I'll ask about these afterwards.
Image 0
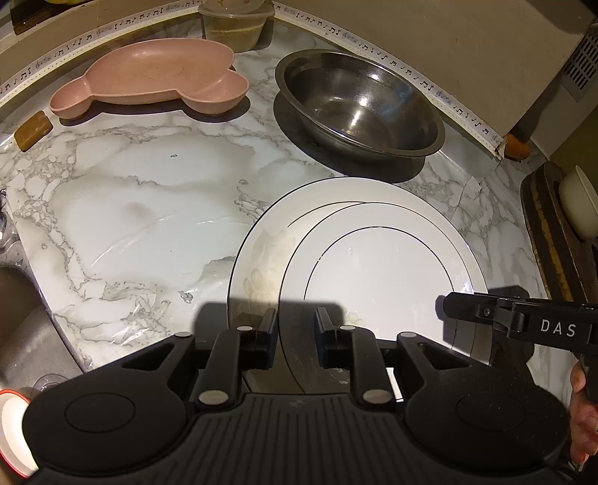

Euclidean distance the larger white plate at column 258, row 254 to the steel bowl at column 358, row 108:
9.9 inches
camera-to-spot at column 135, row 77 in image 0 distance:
10.5 inches
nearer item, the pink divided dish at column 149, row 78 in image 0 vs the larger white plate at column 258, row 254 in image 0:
The larger white plate
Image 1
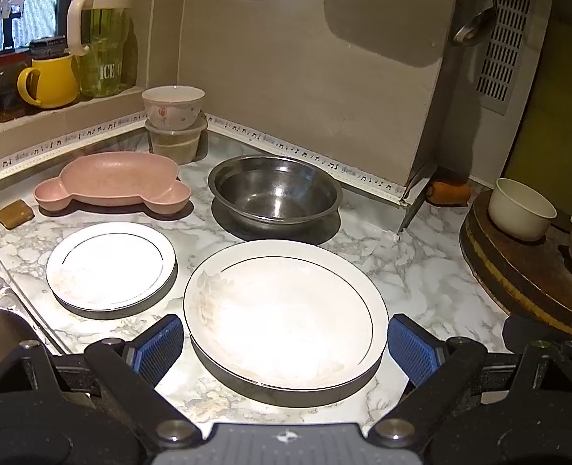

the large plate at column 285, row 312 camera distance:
14.8 inches
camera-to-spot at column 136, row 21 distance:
22.7 inches
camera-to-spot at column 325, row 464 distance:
2.0 inches
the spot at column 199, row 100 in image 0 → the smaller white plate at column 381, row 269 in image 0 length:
8.6 inches
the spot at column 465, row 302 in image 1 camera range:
17.9 inches
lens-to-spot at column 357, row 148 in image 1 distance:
21.9 inches
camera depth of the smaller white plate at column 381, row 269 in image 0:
7.5 inches
